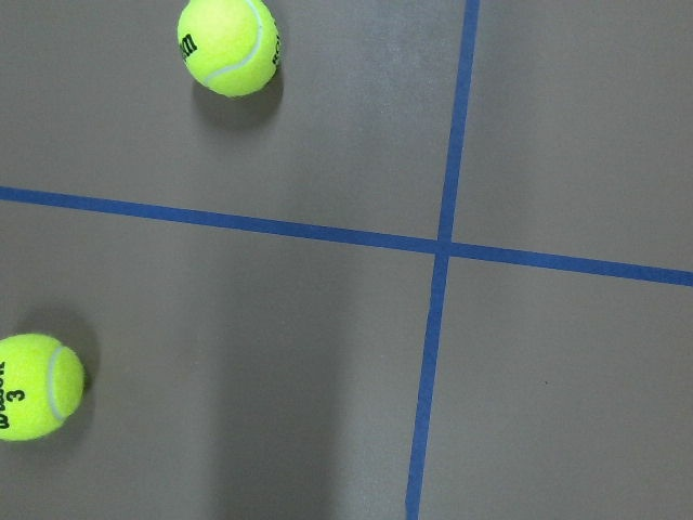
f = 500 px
Prompt: Point column 444, row 326 — depth?
Response: Roughly 354 mm.

Prompt: What's the depth to point column 609, row 160?
Response: Roughly 353 mm.

Prompt: From where this photo was taken, how far away is point column 234, row 146?
Response: Roughly 370 mm.

Prompt: I'm wondering how far point column 358, row 179 is from point column 609, row 160.
Response: Roughly 177 mm.

Prompt: How far is point column 345, row 76 from me, looking through this camera?
Response: Roughly 368 mm.

Prompt: How far is point column 29, row 148 from where the picture was taken?
Response: Roughly 380 mm.

